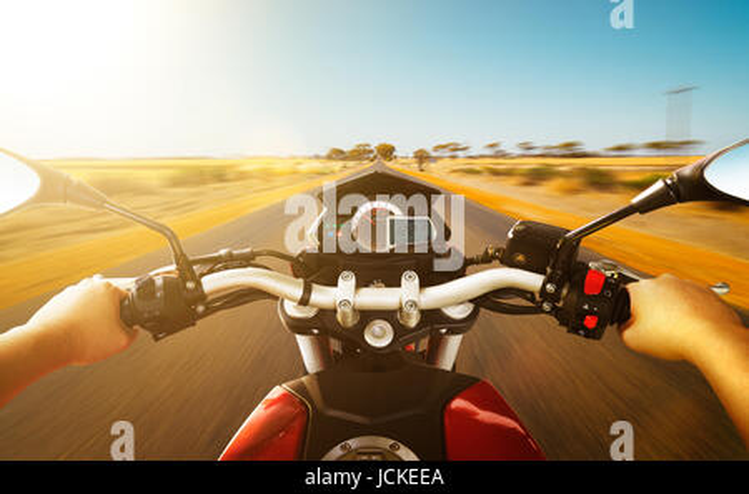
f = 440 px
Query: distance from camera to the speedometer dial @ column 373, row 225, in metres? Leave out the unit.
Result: 0.617
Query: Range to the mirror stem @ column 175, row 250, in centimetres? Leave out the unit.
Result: 45.9
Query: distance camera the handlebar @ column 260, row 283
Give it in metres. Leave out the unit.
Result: 0.496
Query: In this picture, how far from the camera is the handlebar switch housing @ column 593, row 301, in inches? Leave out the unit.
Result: 18.0
